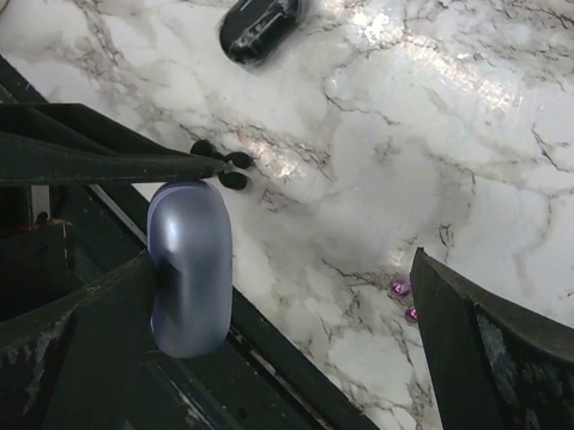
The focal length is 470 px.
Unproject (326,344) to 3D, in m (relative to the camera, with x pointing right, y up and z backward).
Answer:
(0.026, -0.085, -0.309)

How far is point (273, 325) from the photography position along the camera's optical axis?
1.073 ft

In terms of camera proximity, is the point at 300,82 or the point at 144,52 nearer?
the point at 300,82

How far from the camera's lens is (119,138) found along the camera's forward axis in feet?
0.632

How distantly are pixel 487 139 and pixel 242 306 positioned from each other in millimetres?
198

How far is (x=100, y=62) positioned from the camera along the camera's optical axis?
1.287 ft

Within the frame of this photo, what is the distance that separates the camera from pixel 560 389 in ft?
0.210

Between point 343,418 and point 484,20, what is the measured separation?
25.8 cm

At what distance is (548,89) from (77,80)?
0.362 m

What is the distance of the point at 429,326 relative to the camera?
131 millimetres

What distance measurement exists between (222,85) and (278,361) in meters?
0.199

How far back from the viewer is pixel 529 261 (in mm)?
250

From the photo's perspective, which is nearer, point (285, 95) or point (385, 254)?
point (385, 254)

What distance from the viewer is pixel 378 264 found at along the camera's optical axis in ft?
0.951

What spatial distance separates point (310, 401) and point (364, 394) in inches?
1.66

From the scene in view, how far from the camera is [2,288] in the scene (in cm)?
18.9

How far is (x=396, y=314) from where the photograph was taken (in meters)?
0.286

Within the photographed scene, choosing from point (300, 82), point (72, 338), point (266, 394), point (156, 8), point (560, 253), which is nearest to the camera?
point (72, 338)

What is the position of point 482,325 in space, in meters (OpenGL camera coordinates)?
(0.039, -0.022, -0.092)

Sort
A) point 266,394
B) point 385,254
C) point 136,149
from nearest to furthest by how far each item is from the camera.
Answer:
point 136,149
point 385,254
point 266,394

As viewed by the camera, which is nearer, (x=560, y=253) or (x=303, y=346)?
(x=560, y=253)

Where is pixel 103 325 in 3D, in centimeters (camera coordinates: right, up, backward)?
(-4.3, -2.6, -11.1)

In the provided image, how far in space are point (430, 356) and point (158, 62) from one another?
313 millimetres
